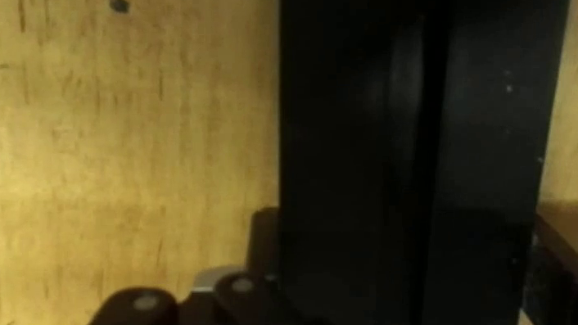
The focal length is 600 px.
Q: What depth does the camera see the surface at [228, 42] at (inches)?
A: 6 inches
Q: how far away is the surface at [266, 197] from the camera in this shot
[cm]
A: 16 centimetres
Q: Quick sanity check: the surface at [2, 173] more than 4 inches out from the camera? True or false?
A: True
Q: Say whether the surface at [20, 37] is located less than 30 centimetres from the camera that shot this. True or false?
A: True
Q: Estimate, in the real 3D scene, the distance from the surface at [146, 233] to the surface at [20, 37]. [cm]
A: 6 centimetres
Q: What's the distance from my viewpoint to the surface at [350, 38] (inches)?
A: 5 inches
